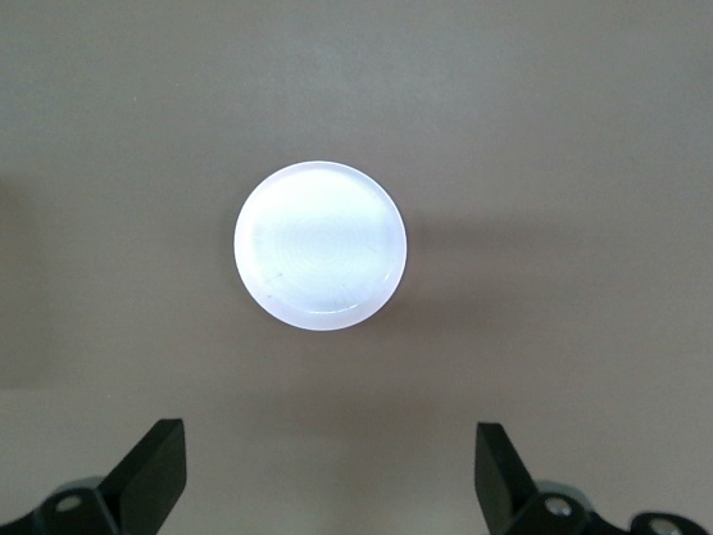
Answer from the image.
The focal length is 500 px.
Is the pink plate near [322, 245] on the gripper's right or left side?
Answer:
Left.
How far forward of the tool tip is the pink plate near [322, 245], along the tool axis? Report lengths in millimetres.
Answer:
386 millimetres.
